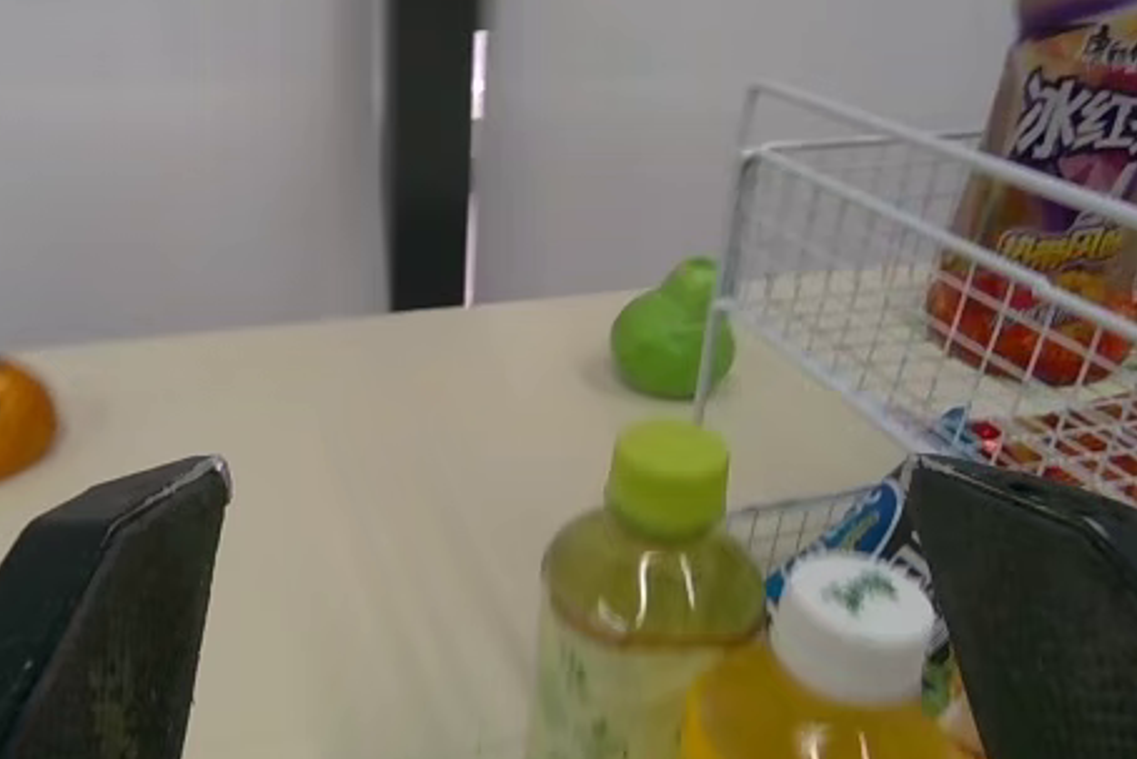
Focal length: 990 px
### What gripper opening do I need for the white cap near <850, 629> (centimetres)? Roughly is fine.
3

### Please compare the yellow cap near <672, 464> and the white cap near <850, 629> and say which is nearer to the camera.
white cap

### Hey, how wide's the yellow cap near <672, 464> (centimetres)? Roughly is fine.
3

